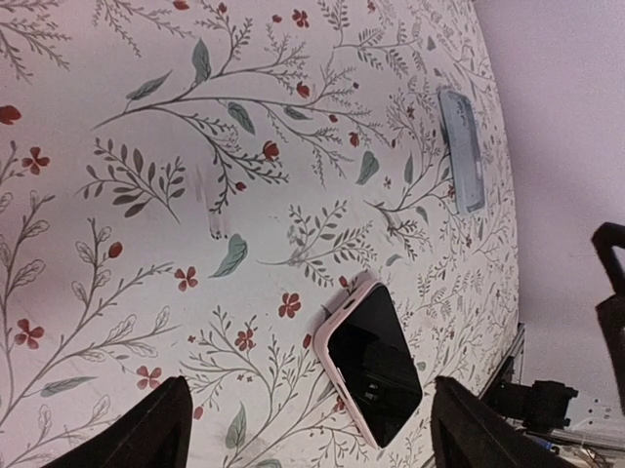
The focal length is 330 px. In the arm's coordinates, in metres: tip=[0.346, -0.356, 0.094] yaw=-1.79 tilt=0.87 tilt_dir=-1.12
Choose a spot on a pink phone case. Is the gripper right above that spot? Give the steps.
Pink phone case: pixel (322, 336)
Going straight down, the gripper lands at: (195, 336)
Offset right in the image ~ 0.083 m
Offset up in the image ~ -0.012 m
Image right, in the arm's axes = (cos(yaw), sin(yaw)) = (cos(-1.79), sin(-1.79)) = (-0.217, -0.976)
Image up, in the arm's axes = (-sin(yaw), cos(yaw)) = (0.976, -0.217)
Move = offset right * image right + offset up * image up = 0.083 * (-0.217, -0.976) + (-0.012) * (0.976, -0.217) = (-0.030, -0.078) m
New position = tip + move = (0.346, -0.356) + (-0.030, -0.078) = (0.316, -0.434) m
Distance to move = sqrt((-0.030)**2 + (-0.078)**2) = 0.084 m
Lined up (within 0.02 m)? 0.084 >= 0.02, so no
